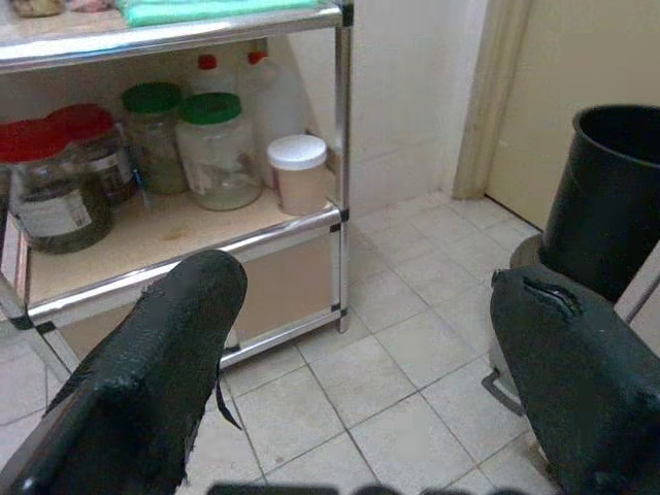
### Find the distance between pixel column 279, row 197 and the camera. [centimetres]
81.3

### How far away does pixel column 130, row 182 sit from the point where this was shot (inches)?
33.4

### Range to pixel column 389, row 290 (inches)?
44.9

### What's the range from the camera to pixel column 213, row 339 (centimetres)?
8.4

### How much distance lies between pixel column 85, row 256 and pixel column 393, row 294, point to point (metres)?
0.721

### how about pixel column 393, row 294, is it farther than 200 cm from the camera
No.

